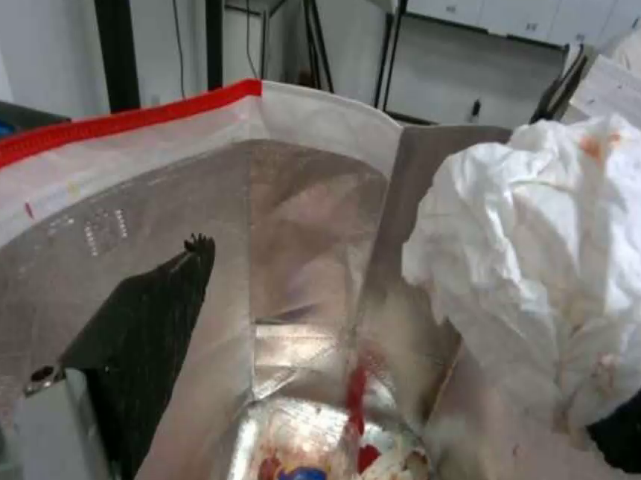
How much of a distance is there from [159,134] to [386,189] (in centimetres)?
14.4

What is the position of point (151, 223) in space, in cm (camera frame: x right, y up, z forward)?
(-9.2, 0.7, 19.9)

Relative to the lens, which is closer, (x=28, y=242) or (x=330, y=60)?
(x=28, y=242)

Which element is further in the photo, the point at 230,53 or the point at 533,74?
the point at 533,74

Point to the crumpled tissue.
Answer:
[564, 273]

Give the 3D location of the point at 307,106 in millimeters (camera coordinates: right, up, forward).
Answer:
(-7, 62, 223)

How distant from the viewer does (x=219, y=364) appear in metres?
0.321

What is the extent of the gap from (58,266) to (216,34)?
106.5 centimetres

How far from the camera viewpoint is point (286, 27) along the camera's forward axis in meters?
2.004

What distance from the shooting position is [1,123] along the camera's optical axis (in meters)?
0.540

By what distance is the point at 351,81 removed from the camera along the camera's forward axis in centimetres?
258.3

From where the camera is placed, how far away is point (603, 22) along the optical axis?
2227mm

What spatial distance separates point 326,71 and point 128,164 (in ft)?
8.047

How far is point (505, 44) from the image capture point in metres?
2.409

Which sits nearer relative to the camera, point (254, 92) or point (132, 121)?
point (132, 121)

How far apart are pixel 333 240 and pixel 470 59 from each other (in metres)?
2.611

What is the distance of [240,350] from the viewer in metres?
0.329

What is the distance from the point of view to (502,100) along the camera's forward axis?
2590mm
